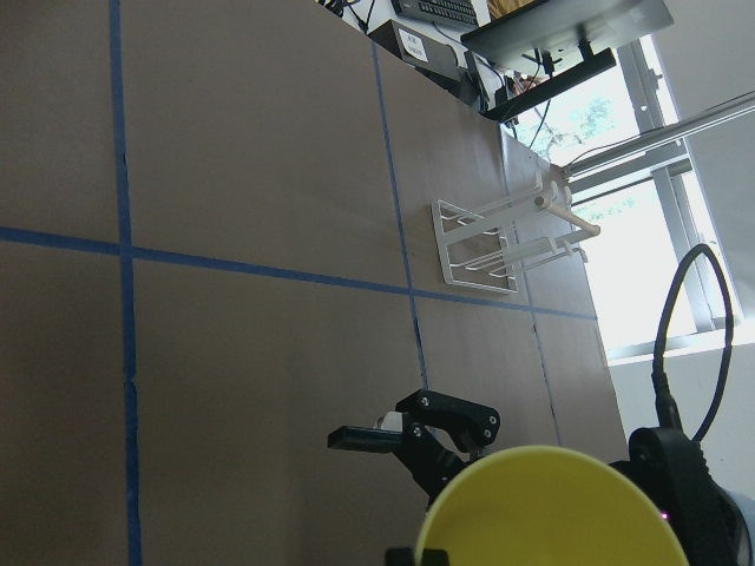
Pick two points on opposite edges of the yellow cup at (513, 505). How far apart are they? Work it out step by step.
True size ≈ 8.8 cm
Opposite edges: (433, 505), (652, 505)
Size in pixels = 652 - 433 = 219 px
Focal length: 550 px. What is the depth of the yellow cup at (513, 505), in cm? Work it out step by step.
Distance = focal length × true size / size in pixels = 550 × 8.8 / 219 = 22.1 cm
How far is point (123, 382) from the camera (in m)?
0.408
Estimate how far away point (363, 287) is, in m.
0.665
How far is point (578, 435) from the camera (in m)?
1.079
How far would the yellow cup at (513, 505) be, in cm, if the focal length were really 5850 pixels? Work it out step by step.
Distance = focal length × true size / size in pixels = 5850 × 8.8 / 219 = 235.1 cm
